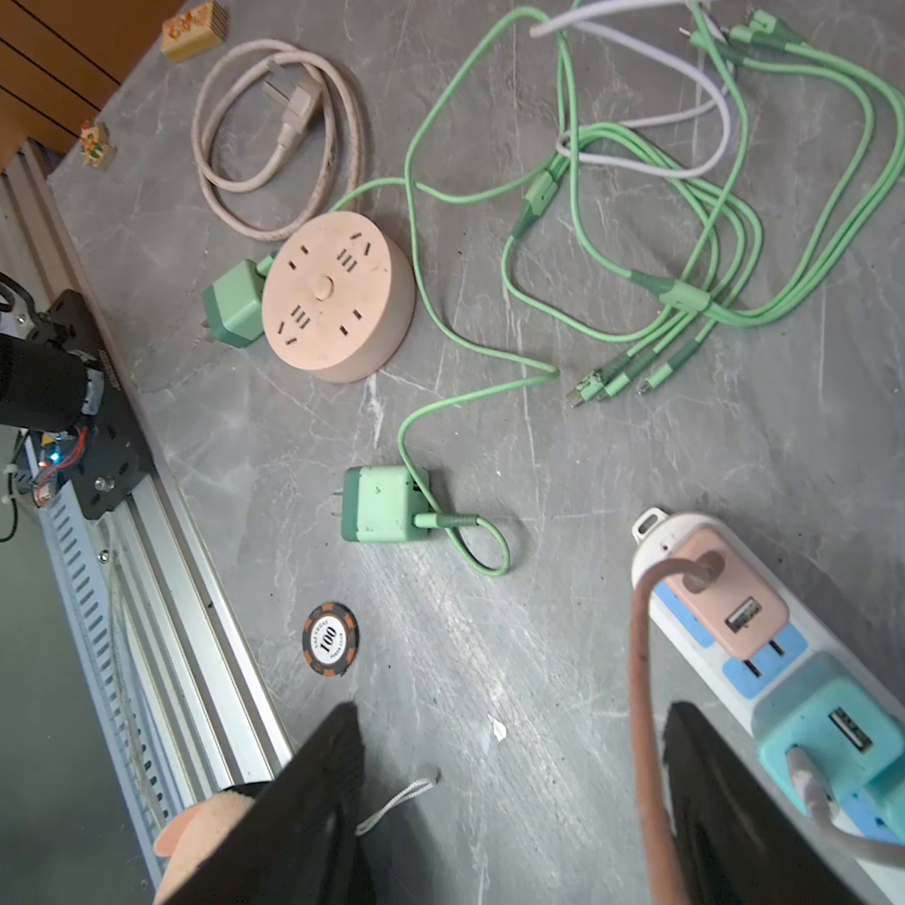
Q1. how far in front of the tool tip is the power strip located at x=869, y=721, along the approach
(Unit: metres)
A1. 0.05

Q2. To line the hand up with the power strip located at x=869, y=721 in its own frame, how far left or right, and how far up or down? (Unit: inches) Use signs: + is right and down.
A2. (+4, +2)

